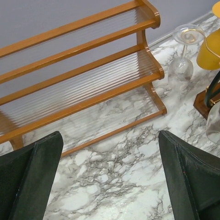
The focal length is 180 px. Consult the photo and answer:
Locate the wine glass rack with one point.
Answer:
(213, 98)

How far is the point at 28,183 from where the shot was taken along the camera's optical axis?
0.093 meters

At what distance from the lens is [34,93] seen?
529 mm

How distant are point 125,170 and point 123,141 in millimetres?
90

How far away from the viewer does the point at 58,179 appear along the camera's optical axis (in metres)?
0.541

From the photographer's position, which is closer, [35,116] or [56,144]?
[56,144]

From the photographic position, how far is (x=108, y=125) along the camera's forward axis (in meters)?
0.606

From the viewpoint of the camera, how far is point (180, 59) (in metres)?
0.470

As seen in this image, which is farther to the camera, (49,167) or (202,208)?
(49,167)

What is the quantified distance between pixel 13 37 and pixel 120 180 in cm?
49.8

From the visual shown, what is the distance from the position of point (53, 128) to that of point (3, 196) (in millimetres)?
568

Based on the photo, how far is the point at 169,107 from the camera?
60.2 centimetres

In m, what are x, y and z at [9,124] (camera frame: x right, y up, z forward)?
(-0.271, -0.038, 0.497)

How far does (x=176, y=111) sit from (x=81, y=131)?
0.323 m

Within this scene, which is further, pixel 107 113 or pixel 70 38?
pixel 107 113

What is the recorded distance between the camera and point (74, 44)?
42.9 centimetres

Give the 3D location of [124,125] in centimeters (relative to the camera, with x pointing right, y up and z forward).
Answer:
(4.8, -5.0, 58.8)

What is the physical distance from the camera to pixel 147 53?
502 millimetres
